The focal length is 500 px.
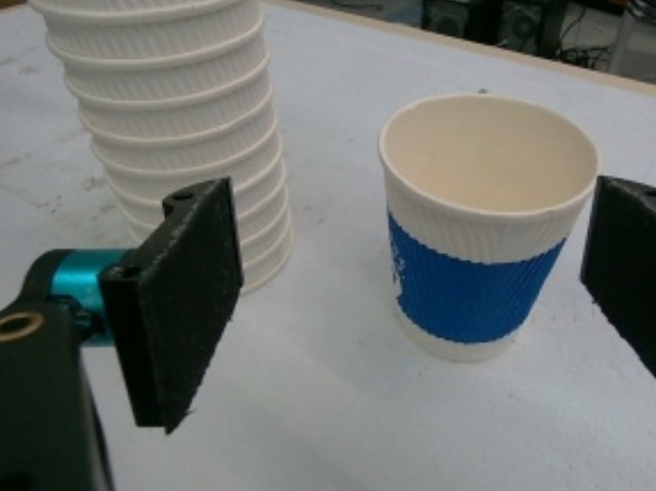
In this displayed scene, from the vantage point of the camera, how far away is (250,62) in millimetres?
189

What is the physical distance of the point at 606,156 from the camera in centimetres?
32.1

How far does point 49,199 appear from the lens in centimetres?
31.4

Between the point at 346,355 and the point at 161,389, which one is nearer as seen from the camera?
the point at 161,389

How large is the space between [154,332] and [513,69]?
43.8 centimetres

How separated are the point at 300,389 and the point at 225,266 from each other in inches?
4.72

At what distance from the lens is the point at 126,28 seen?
160mm

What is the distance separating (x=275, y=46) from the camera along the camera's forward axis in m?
0.488

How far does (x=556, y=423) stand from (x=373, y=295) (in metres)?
0.098

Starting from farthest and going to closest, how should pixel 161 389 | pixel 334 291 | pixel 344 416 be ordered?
pixel 334 291
pixel 344 416
pixel 161 389

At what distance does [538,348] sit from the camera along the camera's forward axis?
0.705ft

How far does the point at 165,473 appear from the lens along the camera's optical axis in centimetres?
18.7

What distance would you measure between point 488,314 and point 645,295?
0.329 feet

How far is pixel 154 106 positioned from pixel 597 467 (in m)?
0.206

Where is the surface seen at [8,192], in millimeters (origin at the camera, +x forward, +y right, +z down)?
(322, -196, -33)

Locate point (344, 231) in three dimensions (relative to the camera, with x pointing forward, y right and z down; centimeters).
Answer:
(27.8, 1.0, -0.8)

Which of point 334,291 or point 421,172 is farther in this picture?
point 334,291

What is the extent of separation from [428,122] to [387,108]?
18.8cm

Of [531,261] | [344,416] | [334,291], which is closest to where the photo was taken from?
[531,261]

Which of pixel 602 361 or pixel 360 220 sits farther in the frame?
pixel 360 220

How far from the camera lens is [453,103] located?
0.658 feet

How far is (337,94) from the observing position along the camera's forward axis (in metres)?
0.404

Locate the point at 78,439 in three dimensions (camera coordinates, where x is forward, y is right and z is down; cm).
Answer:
(5.1, -2.4, 1.9)
